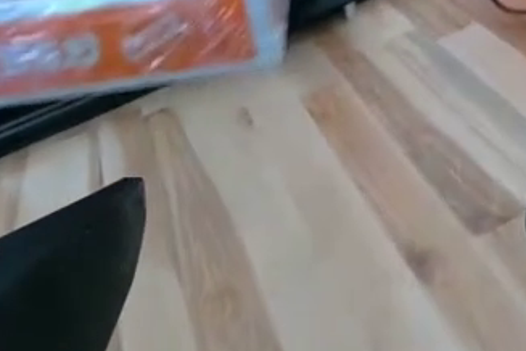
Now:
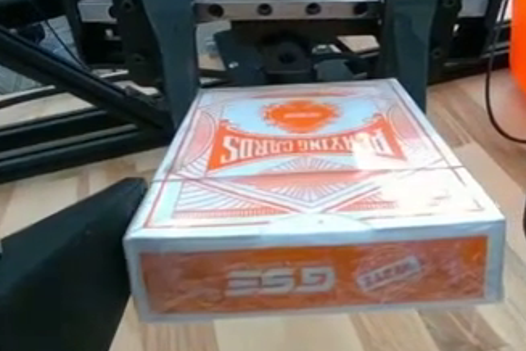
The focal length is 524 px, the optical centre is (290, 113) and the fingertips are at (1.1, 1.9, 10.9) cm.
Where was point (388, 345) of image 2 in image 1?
[414, 228]
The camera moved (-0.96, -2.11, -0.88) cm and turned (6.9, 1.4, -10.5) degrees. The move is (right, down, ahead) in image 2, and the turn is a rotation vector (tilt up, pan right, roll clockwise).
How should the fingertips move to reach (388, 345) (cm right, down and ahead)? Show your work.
Same point in image 1: (414, 228)
Lens distortion: small
Corrected for the turn = (414, 228) rotated by (-6.9, -1.4, 10.5) degrees = (375, 316)
Shift in y = 316 − 345 = -29 px
Pixels from centre = 316 − 113 = 203 px
Depth = (focal length × move down − pixels from centre × move ahead) / shift = (524 × (-2.11) − 203 × (-0.88)) / (-29) = (-1105.64 − (-178.64)) / (-29) = -927 / (-29) = 32.0 cm
Right of the camera = (x − centre x) × depth / focal length = (388 − 290) × 32.0 / 524 = 6.0 cm
Down from the camera = (y − centre y) × depth / focal length = (345 − 113) × 32.0 / 524 = 14.2 cm
From the fingertips = (right, down, depth) − fingertips = (6.0, 14.2, 32.0) − (1.1, 1.9, 10.9) = (4.9, 12.3, 21.1) cm
Is that point where the fingertips would close? no
